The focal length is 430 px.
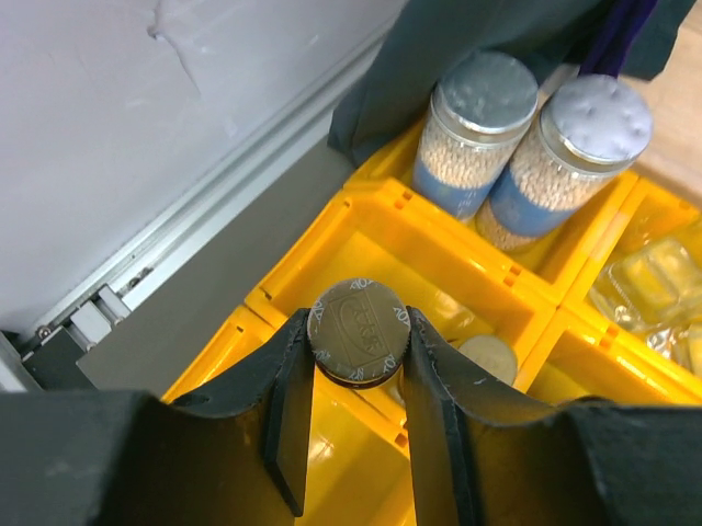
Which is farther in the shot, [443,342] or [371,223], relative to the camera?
[371,223]

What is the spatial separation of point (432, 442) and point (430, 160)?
0.734 ft

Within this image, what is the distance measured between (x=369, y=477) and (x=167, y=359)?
18.0 centimetres

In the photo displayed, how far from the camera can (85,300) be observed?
37.3 centimetres

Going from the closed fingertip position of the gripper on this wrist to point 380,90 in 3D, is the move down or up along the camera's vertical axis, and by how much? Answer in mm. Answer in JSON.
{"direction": "up", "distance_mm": 116}

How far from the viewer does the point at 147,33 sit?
297 millimetres

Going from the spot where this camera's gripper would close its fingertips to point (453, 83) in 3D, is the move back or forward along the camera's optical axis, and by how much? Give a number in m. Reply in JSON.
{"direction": "forward", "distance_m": 0.085}

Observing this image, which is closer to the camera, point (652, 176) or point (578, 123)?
point (578, 123)

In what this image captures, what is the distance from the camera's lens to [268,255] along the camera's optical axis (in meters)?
0.366

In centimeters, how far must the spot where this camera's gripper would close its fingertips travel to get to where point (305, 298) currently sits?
20.2

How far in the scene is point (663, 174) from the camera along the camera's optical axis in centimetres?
33.4

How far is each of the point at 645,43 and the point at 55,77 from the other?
0.494m

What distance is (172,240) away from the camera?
1.301 ft

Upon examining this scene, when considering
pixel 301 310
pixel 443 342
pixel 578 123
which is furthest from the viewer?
pixel 578 123

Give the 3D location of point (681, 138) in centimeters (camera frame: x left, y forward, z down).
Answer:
(-30.6, 39.9, -11.8)

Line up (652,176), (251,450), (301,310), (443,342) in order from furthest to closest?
1. (652,176)
2. (301,310)
3. (443,342)
4. (251,450)

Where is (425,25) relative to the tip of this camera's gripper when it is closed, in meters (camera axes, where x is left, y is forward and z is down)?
(-0.029, 0.035, -0.122)

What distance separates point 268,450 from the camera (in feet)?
0.244

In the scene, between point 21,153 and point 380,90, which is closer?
point 380,90

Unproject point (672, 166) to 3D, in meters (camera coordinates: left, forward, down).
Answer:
(-0.251, 0.336, -0.078)

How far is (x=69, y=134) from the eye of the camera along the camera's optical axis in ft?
0.993

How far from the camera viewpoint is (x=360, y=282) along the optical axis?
0.389ft

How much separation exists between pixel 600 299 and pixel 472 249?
0.137 meters

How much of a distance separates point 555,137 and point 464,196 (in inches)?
2.91

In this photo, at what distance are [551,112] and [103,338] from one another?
0.360 metres

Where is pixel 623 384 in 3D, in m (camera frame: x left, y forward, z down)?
(-0.176, 0.279, 0.079)

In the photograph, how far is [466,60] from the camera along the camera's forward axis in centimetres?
23.8
